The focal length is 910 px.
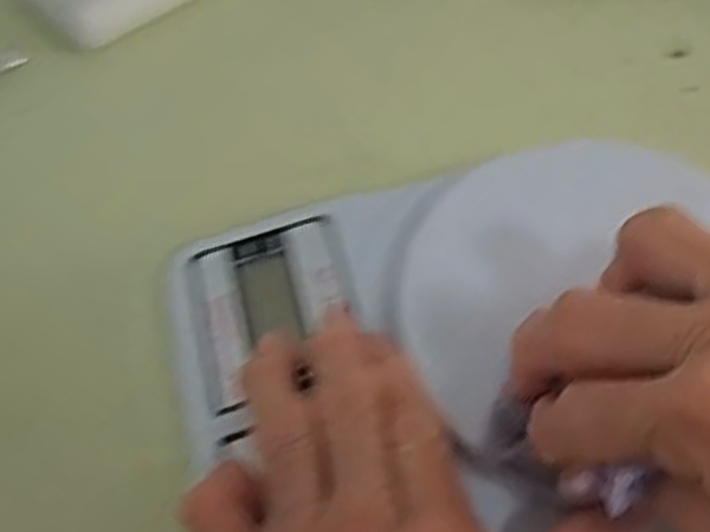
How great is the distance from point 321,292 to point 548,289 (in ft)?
0.270

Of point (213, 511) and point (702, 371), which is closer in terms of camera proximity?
point (702, 371)

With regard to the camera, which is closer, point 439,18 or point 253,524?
point 253,524

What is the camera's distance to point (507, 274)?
316 millimetres

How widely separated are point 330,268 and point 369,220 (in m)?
0.024

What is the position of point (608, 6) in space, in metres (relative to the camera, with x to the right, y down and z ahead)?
(0.127, -0.131, 0.450)

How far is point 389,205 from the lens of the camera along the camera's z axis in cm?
34.7

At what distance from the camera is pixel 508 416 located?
0.278 meters

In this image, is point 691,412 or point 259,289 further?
point 259,289

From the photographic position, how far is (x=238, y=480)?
0.935 ft

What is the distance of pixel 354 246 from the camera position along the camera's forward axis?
0.342 meters

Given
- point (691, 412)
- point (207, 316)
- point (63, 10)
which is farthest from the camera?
point (63, 10)

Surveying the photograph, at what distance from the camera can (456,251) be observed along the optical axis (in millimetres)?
323

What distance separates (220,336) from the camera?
1.094 feet

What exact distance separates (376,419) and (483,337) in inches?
1.96

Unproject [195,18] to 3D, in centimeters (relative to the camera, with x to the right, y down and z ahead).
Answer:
(-7.7, -12.0, 45.2)

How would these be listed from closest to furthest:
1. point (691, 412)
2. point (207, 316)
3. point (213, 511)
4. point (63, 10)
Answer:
point (691, 412), point (213, 511), point (207, 316), point (63, 10)

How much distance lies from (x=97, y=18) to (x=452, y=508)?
0.967 feet

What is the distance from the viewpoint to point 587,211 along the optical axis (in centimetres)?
32.4

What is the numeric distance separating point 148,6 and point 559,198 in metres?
0.230

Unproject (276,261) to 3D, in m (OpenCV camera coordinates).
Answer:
(-0.029, -0.002, 0.347)

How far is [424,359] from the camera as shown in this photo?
302mm

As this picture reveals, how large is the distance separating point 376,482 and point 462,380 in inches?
1.96
